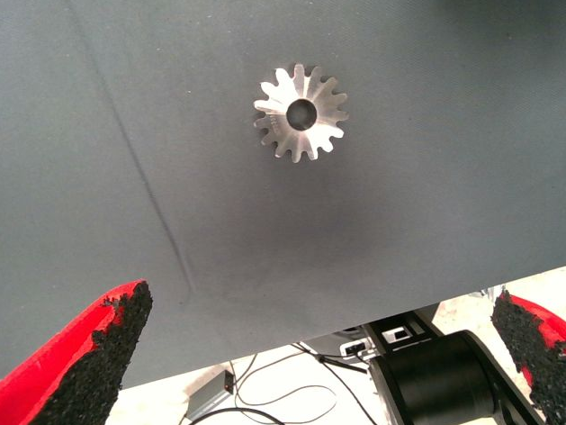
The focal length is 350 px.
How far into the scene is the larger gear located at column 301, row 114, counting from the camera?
19.2 cm
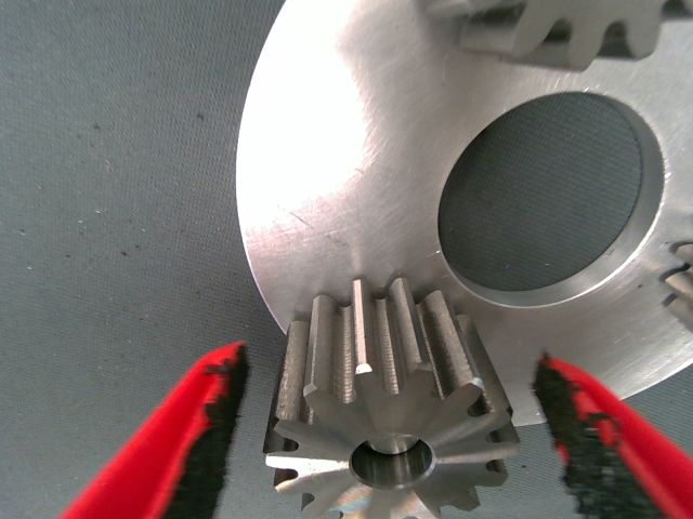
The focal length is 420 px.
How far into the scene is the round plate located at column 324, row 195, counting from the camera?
9.3 cm
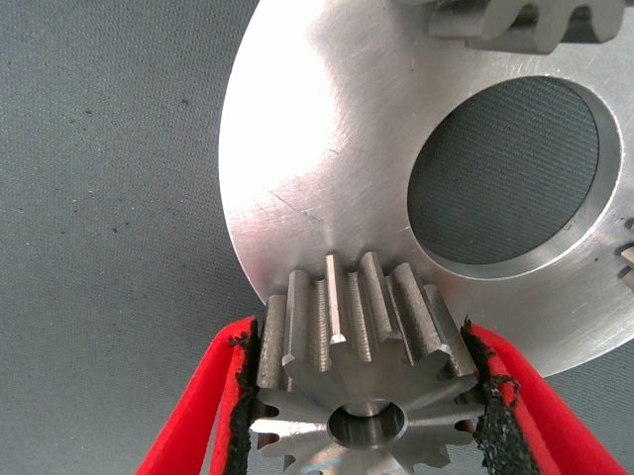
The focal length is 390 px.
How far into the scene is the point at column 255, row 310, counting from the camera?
11.7 cm
